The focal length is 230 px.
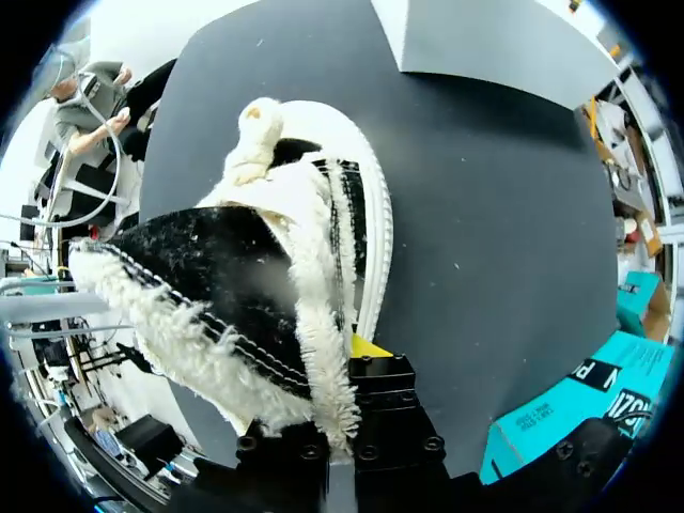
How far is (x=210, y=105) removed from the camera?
0.662ft

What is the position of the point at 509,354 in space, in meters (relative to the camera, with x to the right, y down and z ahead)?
(0.160, 0.098, 0.161)

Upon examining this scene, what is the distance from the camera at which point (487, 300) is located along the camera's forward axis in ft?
0.543

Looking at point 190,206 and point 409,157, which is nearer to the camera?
point 409,157

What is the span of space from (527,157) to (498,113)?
2.19 inches

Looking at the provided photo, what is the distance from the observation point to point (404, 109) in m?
0.176

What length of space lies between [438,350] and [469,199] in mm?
132

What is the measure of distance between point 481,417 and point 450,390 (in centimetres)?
6.7

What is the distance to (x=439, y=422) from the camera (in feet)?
0.545

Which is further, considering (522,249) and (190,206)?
(190,206)

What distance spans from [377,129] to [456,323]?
0.596ft

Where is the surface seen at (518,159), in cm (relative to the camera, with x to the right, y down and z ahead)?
(17.5, -9.5, 16.2)

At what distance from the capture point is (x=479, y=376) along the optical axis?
164 millimetres

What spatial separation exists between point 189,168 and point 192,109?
0.100 meters

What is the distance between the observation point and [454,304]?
169mm

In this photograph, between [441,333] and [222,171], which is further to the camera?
[222,171]

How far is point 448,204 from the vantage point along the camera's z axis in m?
0.171

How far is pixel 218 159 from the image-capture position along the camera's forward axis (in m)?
0.196

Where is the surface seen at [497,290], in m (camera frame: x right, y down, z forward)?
(0.135, 0.032, 0.165)

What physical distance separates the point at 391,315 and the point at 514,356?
0.141m

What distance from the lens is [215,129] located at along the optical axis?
0.198 m
